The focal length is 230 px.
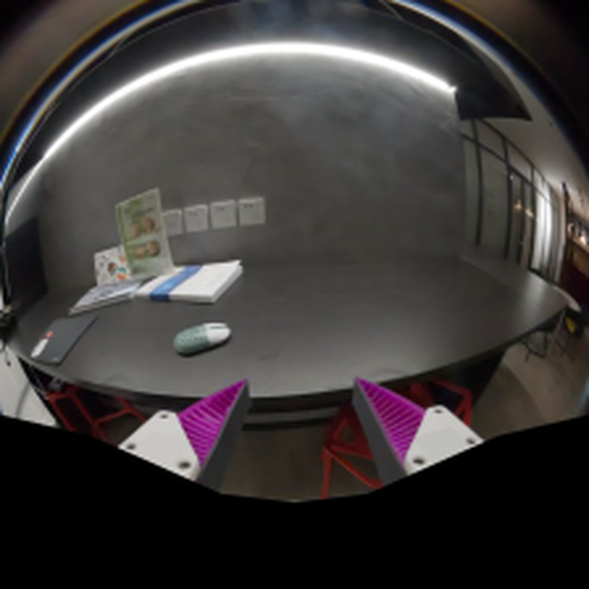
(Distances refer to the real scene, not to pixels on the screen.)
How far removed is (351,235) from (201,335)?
0.660 metres

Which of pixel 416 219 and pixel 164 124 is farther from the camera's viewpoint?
pixel 416 219

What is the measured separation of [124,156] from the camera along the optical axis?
0.587 m

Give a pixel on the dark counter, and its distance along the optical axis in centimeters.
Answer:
[369, 311], 49.6 centimeters

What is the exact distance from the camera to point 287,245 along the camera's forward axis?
82.8 centimetres

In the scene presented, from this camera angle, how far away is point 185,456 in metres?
0.063

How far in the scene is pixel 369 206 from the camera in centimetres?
79.5

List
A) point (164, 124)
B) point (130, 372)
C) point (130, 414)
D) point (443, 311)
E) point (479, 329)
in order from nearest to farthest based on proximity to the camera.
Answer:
1. point (130, 372)
2. point (479, 329)
3. point (443, 311)
4. point (164, 124)
5. point (130, 414)

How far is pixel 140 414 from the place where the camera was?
3.295 feet

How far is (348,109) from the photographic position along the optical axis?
0.627 metres

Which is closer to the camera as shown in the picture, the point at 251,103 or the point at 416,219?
the point at 251,103

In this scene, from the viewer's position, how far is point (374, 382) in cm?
30.3

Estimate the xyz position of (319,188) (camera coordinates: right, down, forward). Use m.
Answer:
(0.087, -0.375, 0.753)

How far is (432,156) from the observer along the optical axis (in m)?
0.716

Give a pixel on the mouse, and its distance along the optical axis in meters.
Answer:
[203, 337], 0.379 meters

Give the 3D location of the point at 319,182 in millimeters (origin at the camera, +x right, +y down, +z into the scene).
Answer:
(87, -393, 745)

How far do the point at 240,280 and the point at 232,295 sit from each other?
121 mm

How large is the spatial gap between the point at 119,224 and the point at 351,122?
0.941 m

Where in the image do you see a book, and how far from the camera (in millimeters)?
(190,282), 630 millimeters

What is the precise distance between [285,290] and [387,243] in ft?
1.667
